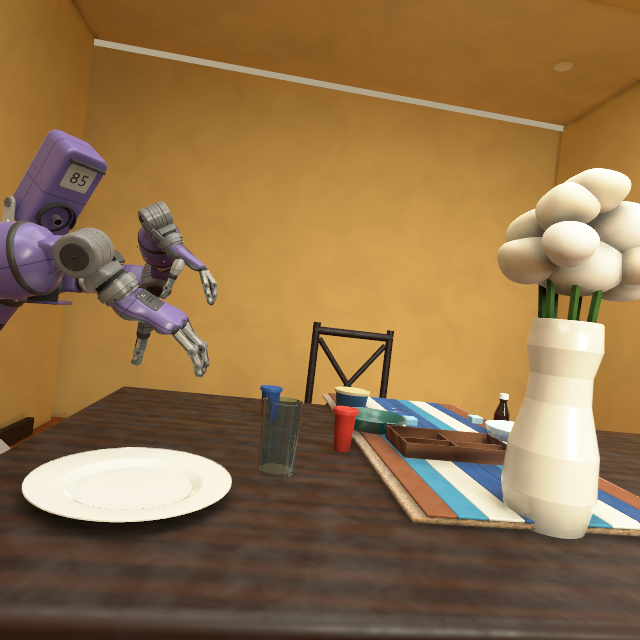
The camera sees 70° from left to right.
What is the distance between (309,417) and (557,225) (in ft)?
2.58

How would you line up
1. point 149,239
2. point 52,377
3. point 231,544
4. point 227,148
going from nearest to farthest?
point 231,544 < point 149,239 < point 52,377 < point 227,148

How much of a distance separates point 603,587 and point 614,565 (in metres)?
0.07

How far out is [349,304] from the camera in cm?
395.1

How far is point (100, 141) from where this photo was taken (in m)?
3.66

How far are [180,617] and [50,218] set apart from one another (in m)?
1.08

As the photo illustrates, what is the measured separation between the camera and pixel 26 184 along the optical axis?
3.694 ft

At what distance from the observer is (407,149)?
3989mm

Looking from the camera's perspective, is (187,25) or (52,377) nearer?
(187,25)

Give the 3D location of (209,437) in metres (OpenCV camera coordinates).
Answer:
(-0.221, 0.235, 0.908)

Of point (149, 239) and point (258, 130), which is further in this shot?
point (258, 130)

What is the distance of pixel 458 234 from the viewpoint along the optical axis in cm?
406.5

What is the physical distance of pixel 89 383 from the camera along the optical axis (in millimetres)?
3690

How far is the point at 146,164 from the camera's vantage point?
3712mm

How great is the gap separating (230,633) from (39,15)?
11.669 ft

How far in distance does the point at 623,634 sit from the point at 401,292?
3.64 m

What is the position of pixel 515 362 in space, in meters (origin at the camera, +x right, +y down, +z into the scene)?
(1.789, 0.389, 4.160)

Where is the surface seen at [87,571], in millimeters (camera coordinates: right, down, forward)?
(-220, 238, 429)

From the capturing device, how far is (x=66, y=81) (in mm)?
3180

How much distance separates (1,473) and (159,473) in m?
0.21

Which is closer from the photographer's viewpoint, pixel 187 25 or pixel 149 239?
pixel 149 239

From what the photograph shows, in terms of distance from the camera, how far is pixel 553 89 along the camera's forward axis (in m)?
3.50

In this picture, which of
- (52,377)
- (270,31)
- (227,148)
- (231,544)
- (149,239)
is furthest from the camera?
(227,148)
